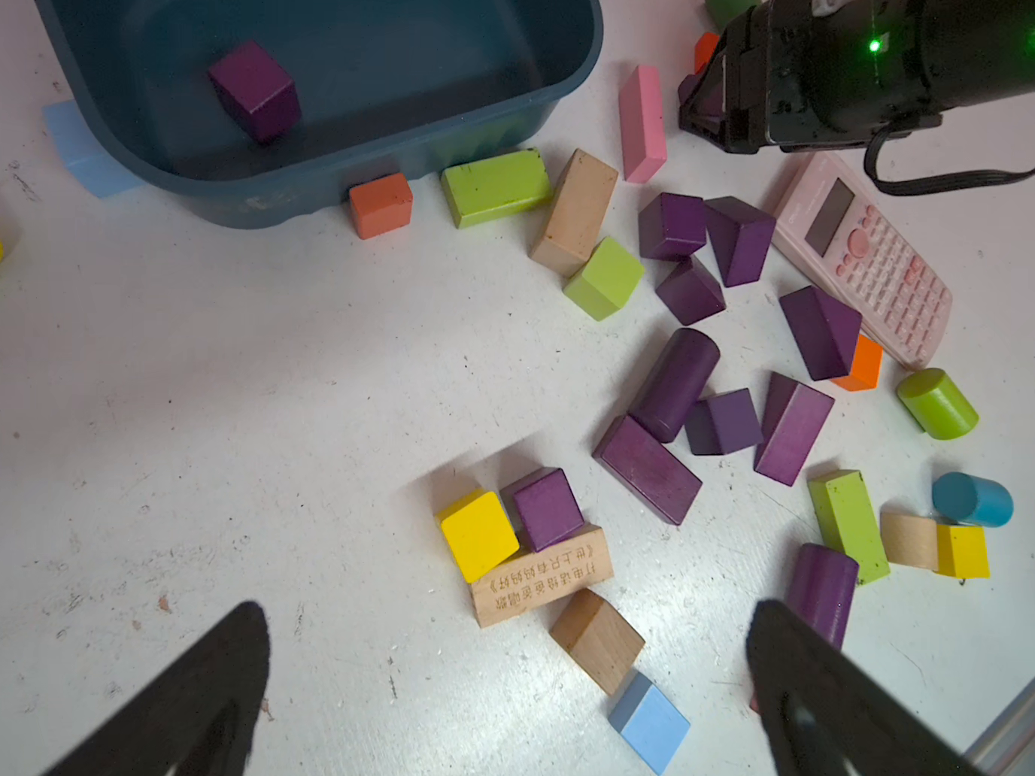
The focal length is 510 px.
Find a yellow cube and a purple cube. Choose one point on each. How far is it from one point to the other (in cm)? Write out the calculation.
Yellow cube: pixel (478, 531), depth ~ 23.5 cm
Purple cube: pixel (252, 80), depth ~ 24.6 cm
Gap across the image ~ 23.0 cm
Depth gap = 24.6 - 23.5 = 1.1 cm
Distance = sqrt(gap across the image**2 + depth gap**2) = sqrt(23.0**2 + 1.1**2) = 23.0 cm
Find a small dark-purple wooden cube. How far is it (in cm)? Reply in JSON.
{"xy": [723, 428], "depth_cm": 27.9}
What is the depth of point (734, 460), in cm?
30.9
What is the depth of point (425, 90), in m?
0.300
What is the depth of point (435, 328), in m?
0.278
